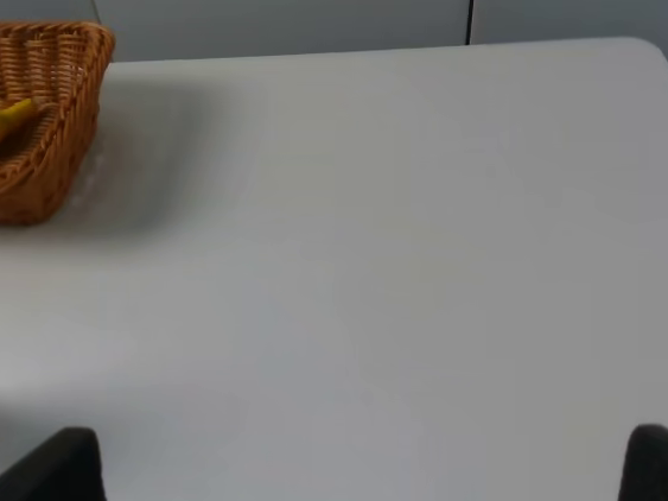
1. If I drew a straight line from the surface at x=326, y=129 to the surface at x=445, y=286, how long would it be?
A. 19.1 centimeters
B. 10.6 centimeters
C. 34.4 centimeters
A. 19.1 centimeters
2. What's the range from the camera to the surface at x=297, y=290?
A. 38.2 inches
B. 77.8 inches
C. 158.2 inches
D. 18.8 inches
D. 18.8 inches
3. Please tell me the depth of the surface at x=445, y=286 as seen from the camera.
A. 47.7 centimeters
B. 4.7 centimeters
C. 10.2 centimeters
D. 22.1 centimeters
A. 47.7 centimeters
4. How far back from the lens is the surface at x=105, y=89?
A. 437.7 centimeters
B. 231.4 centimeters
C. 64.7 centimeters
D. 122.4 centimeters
C. 64.7 centimeters
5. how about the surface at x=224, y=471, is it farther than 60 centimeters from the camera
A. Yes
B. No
B. No
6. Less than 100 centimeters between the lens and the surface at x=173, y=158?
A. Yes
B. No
A. Yes
